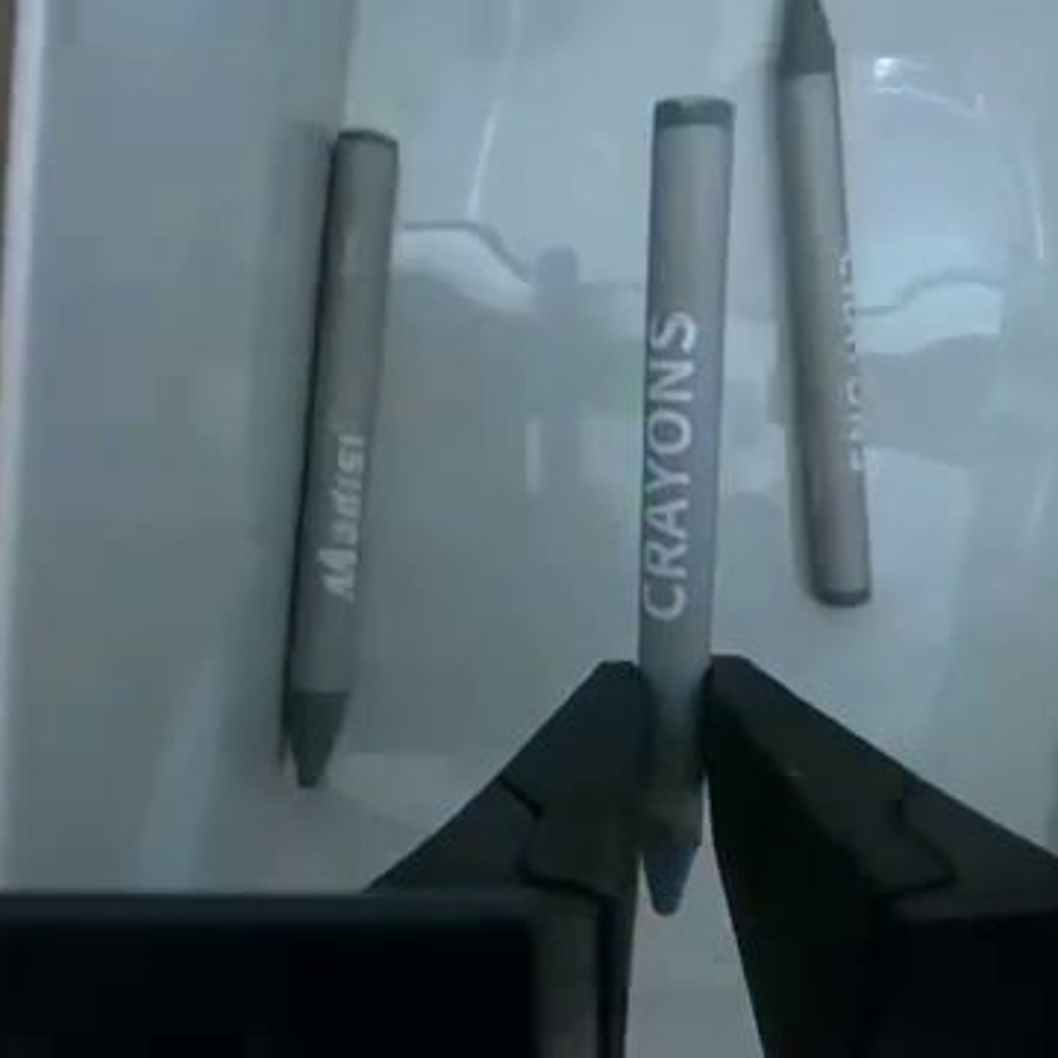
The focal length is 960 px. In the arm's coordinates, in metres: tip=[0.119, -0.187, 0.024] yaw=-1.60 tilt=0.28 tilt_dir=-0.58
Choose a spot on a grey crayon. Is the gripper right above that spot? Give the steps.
Grey crayon: at (668, 468)
Where the gripper would land: (613, 629)
Error right in the image ≈ -0.003 m
Error up in the image ≈ 0.027 m
Image right, in the arm's axes = (cos(yaw), sin(yaw)) = (cos(-1.60), sin(-1.60)) = (-0.029, -1.000)
Image up, in the arm's axes = (-sin(yaw), cos(yaw)) = (1.000, -0.029)
Move = error right × image right + error up × image up = -0.003 × (-0.029, -1.000) + 0.027 × (1.000, -0.029) = (0.027, 0.002) m
New position = tip + move = (0.119, -0.187) + (0.027, 0.002) = (0.146, -0.185) m
Length of the move = √(0.027² + 0.002²) = 0.027 m
Lined up (within 0.02 m)? 0.027 ≥ 0.02, so no
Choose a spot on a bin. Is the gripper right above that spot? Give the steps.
Bin: at (1015, 351)
Where the gripper would land: (613, 629)
Error right in the image ≈ 0.065 m
Error up in the image ≈ 0.042 m
Image right, in the arm's axes = (cos(yaw), sin(yaw)) = (cos(-1.60), sin(-1.60)) = (-0.029, -1.000)
Image up, in the arm's axes = (-sin(yaw), cos(yaw)) = (1.000, -0.029)
Move = error right × image right + error up × image up = 0.065 × (-0.029, -1.000) + 0.042 × (1.000, -0.029) = (0.040, -0.066) m
New position = tip + move = (0.119, -0.187) + (0.040, -0.066) = (0.159, -0.253) m
Length of the move = √(0.040² + (-0.066)²) = 0.077 m
Lined up (within 0.02 m)? 0.077 ≥ 0.02, so no
